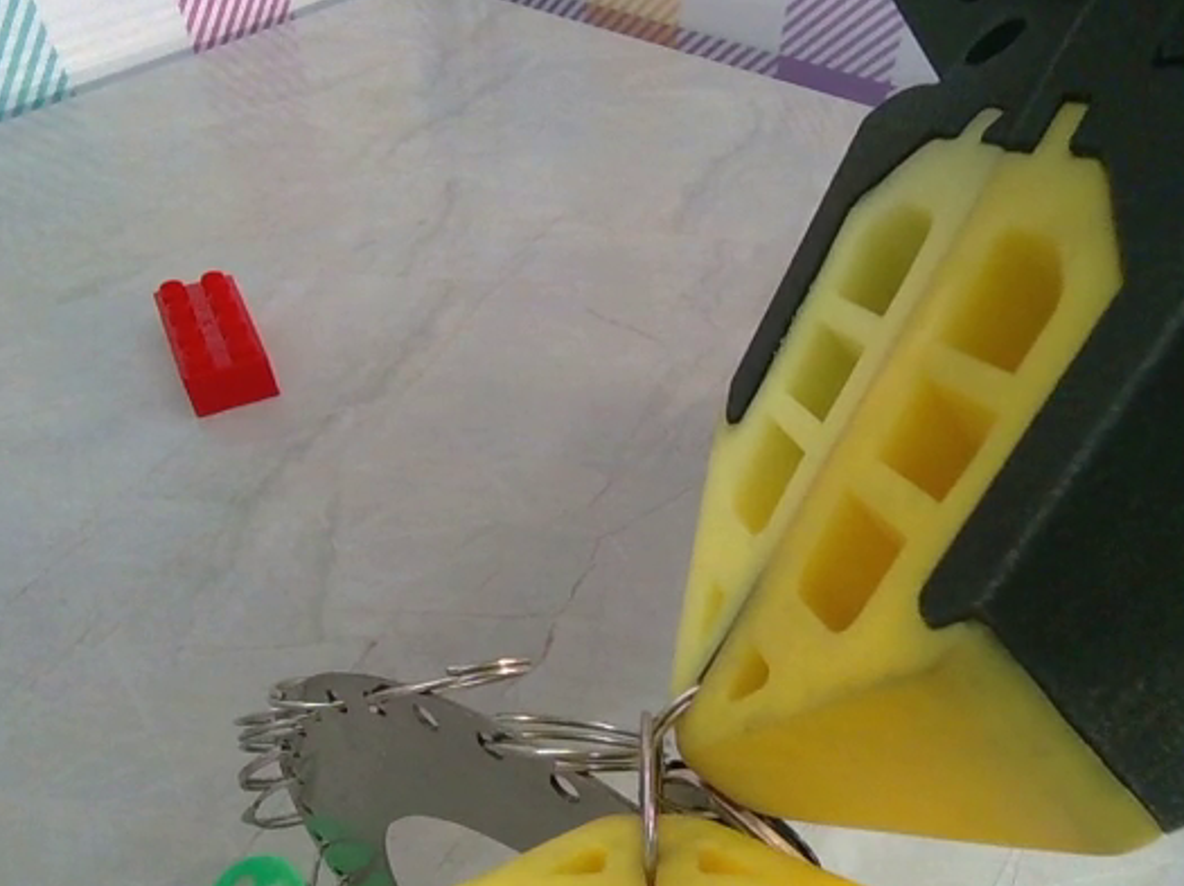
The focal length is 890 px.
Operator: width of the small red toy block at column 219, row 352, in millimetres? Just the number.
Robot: 30
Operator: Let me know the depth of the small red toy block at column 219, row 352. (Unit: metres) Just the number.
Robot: 0.337
